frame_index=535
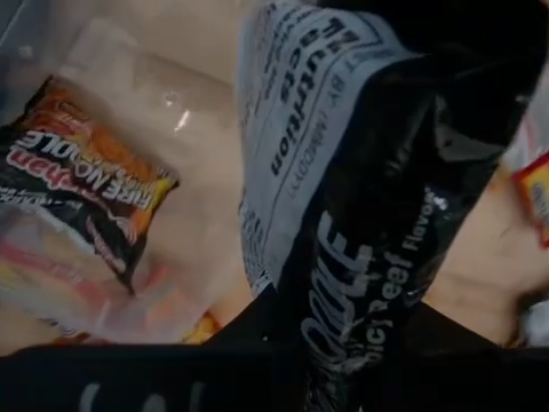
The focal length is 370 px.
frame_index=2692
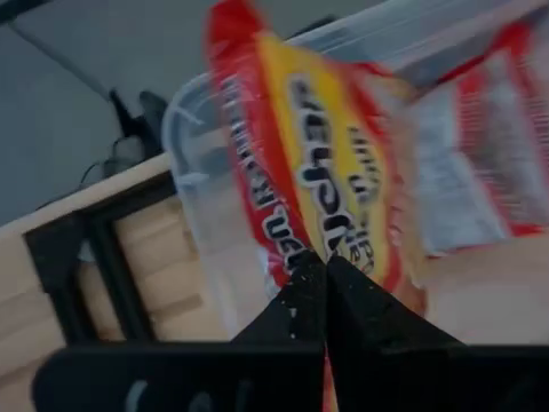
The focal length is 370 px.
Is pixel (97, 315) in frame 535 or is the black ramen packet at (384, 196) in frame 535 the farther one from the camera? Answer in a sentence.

Measured from the camera, the farther of pixel (97, 315) in frame 535 and the black ramen packet at (384, 196) in frame 535 is pixel (97, 315) in frame 535.

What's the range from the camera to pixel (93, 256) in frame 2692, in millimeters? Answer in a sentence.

Measured from the camera, pixel (93, 256) in frame 2692 is 357 millimetres away.

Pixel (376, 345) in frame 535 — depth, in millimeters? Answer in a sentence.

The distance between the camera and pixel (376, 345) in frame 535 comes out to 66 millimetres.

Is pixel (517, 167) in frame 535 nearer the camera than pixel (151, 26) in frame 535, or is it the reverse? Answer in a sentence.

When pixel (517, 167) in frame 535 and pixel (151, 26) in frame 535 are compared by distance to the camera, the closer is pixel (151, 26) in frame 535.

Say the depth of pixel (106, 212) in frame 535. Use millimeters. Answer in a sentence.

The distance between the camera and pixel (106, 212) in frame 535 comes out to 348 millimetres.

